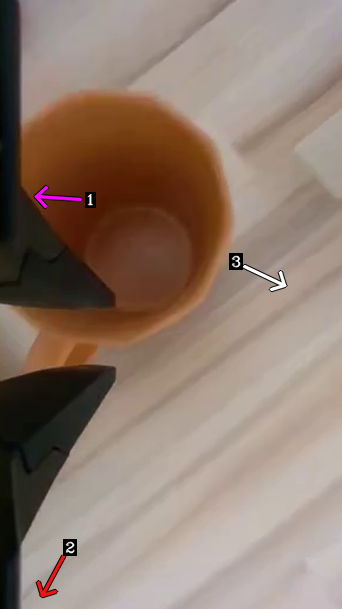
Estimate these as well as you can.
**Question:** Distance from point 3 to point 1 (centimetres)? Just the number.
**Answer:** 14.1

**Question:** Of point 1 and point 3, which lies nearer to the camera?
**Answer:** point 1

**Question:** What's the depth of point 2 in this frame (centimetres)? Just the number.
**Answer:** 21.8

